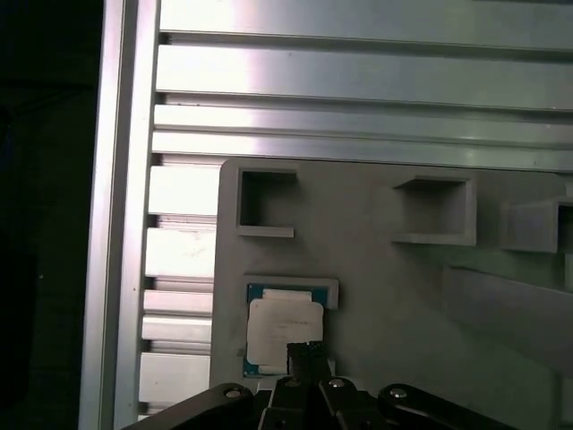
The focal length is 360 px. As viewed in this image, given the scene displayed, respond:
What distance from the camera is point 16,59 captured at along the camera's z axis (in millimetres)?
1063

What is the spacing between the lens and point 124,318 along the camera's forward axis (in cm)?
22.6

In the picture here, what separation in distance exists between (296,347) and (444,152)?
15.8cm

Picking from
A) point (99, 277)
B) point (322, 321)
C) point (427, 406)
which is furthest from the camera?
point (99, 277)

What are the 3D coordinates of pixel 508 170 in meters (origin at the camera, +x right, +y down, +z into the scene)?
(0.144, -0.031, 0.227)

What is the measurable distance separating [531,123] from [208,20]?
221 millimetres

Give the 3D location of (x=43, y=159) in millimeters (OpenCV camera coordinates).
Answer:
(-732, -178, 1067)

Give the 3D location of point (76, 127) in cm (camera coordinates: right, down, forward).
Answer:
(-62.9, -27.5, 106.5)

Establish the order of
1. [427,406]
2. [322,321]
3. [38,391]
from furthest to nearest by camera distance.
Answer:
1. [38,391]
2. [322,321]
3. [427,406]

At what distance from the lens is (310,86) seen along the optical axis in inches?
9.03

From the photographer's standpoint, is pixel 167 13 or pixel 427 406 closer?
pixel 427 406

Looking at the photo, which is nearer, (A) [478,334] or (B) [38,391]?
(A) [478,334]

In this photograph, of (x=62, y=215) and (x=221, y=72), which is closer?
(x=221, y=72)

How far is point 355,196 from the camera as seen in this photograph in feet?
0.724

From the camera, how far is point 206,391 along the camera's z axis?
0.344 feet

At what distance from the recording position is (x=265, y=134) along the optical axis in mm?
229

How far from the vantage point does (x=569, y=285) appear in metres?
0.225

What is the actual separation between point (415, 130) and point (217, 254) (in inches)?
5.89

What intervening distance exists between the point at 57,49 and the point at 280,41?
1142mm

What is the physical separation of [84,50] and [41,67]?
0.141m

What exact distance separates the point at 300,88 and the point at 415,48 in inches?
3.16

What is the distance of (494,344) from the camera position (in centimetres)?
21.8

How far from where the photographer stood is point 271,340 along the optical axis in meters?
0.203
